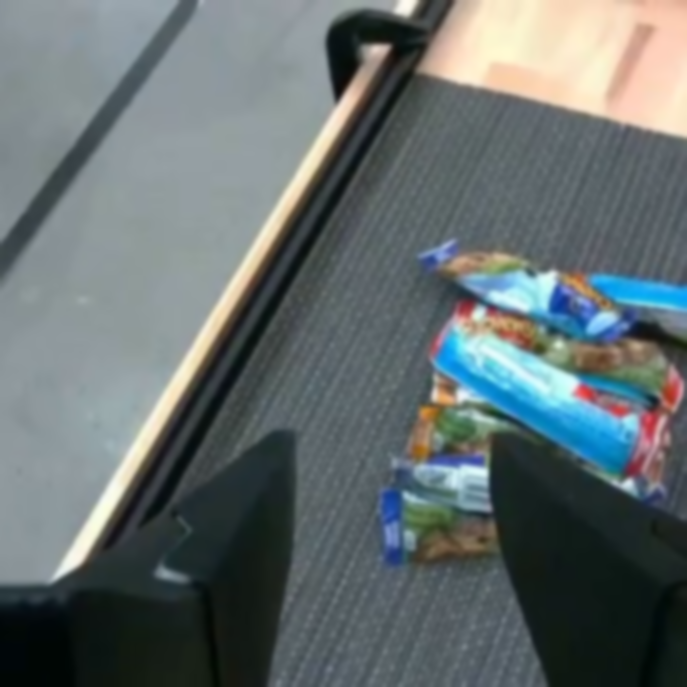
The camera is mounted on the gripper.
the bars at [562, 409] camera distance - 31.4 cm
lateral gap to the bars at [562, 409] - 10.3 cm to the right
